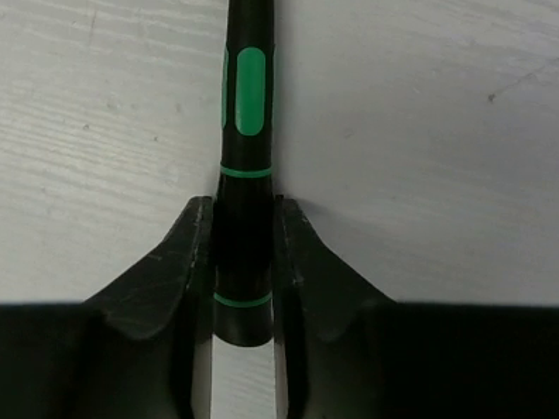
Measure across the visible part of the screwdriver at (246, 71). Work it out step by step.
Real size ~ 1.2 cm
Edge pixels: (224, 71), (273, 72)
Size in pixels = sqrt((273 - 224)**2 + (72 - 71)**2) = 49 px
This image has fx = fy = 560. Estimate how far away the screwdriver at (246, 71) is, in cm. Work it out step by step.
Distance from the camera = focal length * real size / size in pixels = 560 * 1.2 / 49 = 13.7 cm
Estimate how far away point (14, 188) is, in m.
0.158
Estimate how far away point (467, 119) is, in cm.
13.6
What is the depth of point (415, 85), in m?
0.135
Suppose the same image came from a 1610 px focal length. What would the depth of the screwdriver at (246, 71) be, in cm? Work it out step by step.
Distance from the camera = focal length * real size / size in pixels = 1610 * 1.2 / 49 = 39.4 cm
